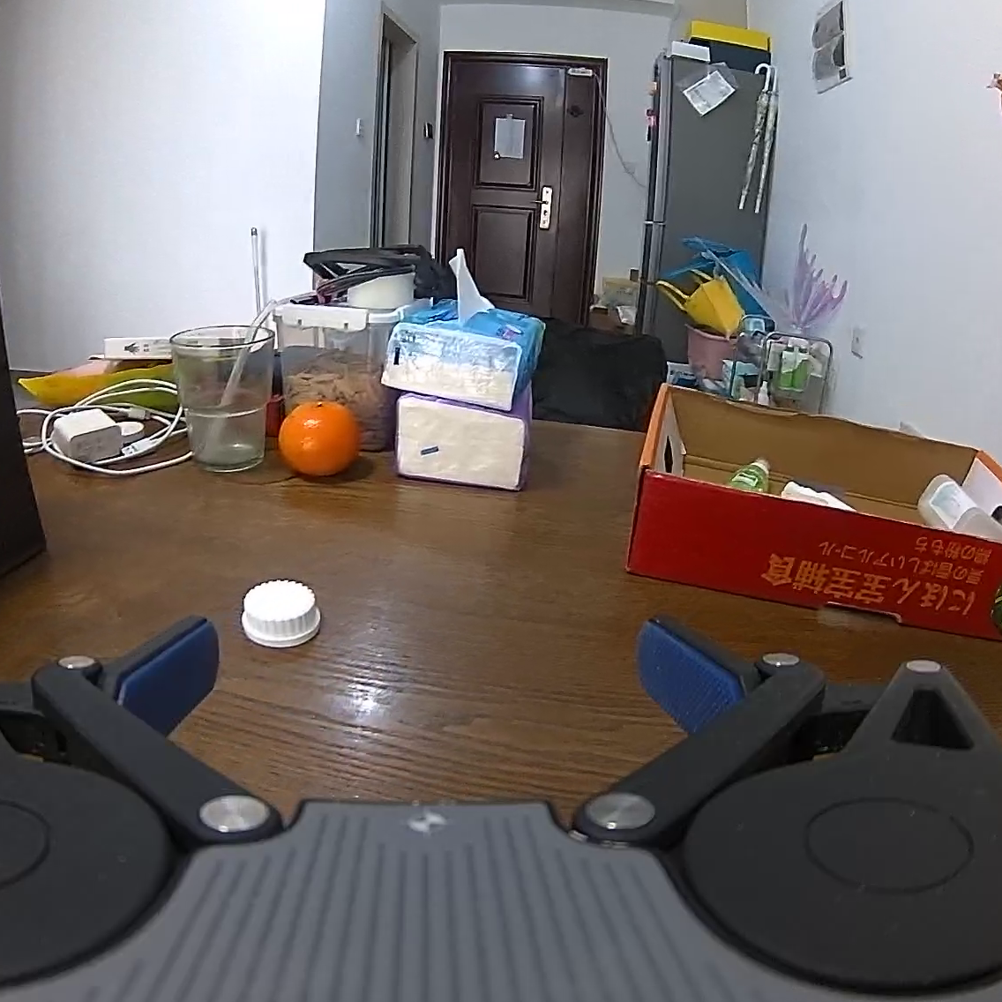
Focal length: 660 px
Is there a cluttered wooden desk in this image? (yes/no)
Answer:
yes
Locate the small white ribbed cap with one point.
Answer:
column 281, row 613
